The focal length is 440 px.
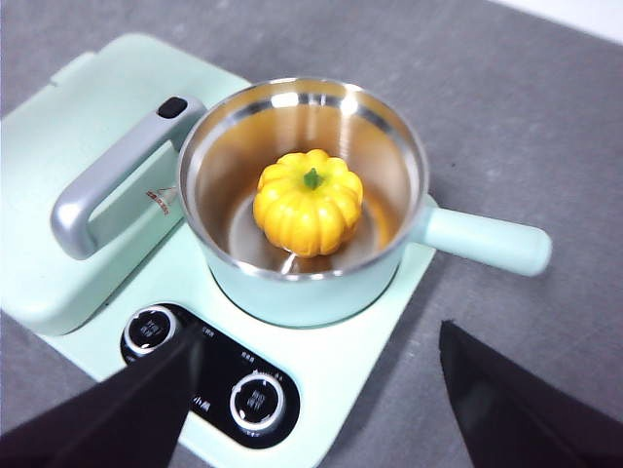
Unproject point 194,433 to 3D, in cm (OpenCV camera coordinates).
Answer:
(-7.8, 12.5, 27.4)

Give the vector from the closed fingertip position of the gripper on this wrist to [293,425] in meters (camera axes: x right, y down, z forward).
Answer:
(-0.017, 0.090, 0.151)

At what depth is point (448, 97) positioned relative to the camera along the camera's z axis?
50.7 centimetres

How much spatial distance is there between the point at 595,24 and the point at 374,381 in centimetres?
53.2

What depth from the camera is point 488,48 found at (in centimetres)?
54.9

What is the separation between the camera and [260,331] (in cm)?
30.7

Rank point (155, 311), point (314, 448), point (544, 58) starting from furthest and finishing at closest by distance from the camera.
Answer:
1. point (544, 58)
2. point (155, 311)
3. point (314, 448)

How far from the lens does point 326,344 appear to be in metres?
0.303

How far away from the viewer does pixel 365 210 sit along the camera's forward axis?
33.0 cm

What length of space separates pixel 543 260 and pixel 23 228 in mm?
344

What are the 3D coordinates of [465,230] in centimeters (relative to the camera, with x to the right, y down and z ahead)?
(9.2, -0.1, 27.7)

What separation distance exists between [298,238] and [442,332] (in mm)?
188

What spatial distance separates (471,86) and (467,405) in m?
0.486

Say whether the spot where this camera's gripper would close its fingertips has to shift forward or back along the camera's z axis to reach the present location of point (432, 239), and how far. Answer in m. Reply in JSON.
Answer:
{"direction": "forward", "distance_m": 0.160}

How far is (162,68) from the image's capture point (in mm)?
393

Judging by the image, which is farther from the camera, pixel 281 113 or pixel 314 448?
pixel 281 113

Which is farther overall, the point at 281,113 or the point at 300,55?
the point at 300,55

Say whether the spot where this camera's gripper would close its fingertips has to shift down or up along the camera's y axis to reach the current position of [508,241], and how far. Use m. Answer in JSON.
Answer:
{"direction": "up", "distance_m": 0.024}

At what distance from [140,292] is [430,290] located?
23.6 cm

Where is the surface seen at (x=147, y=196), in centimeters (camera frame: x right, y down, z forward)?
(-12.4, -2.6, 31.9)

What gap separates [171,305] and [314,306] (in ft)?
0.359

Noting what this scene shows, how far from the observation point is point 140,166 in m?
0.319

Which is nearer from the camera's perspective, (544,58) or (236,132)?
(236,132)

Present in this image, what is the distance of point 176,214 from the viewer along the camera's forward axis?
0.338 meters

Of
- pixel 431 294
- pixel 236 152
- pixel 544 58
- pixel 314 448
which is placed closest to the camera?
pixel 314 448

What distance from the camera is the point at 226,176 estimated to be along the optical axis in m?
0.318

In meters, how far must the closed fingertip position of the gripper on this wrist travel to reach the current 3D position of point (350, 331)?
0.189
